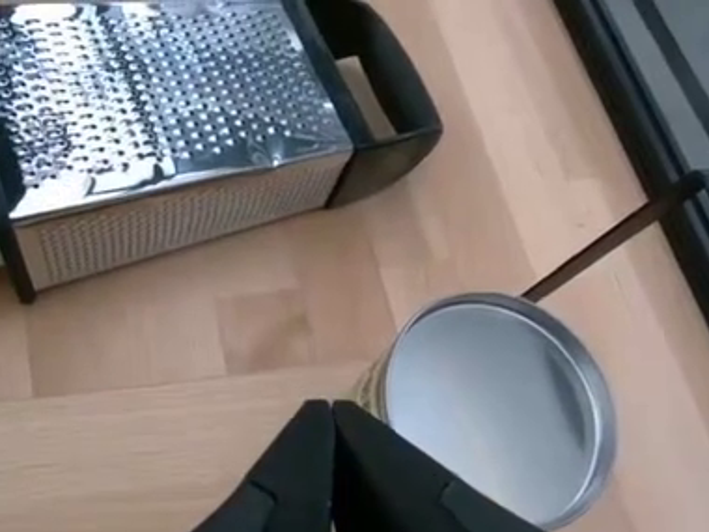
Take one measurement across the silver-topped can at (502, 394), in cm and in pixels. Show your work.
Real span: about 6.9 cm
Edges: (406, 325), (609, 471)
Span in pixels = sqrt((609 - 406)^2 + (471 - 325)^2) = 250 px
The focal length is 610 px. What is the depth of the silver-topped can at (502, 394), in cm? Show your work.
Distance from the camera = focal length * real span / span in pixels = 610 * 6.9 / 250 = 16.8 cm
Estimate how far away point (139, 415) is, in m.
0.25
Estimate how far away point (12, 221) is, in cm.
23.9
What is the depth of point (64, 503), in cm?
23.1
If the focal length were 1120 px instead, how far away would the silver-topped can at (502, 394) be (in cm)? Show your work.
Distance from the camera = focal length * real span / span in pixels = 1120 * 6.9 / 250 = 30.9 cm
